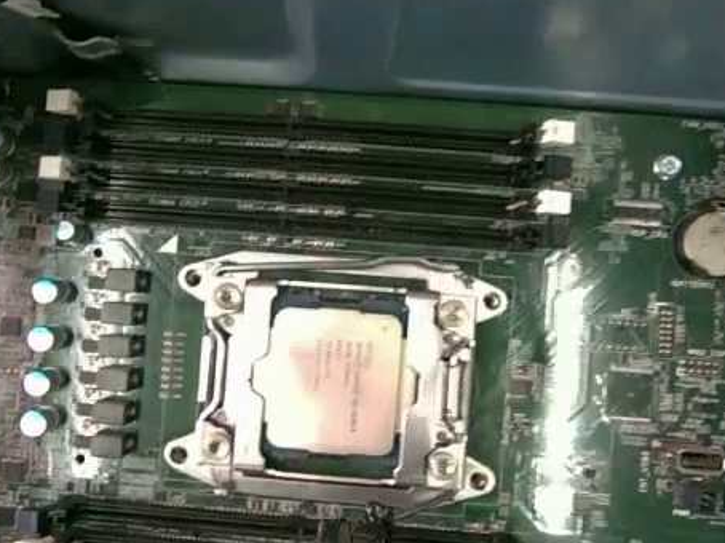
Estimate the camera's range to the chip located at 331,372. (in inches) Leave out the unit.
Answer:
7.6
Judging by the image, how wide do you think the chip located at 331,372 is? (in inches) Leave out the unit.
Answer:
1.7
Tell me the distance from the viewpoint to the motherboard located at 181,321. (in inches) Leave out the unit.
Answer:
8.0
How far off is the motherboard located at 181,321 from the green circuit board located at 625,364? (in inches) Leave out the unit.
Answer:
5.6
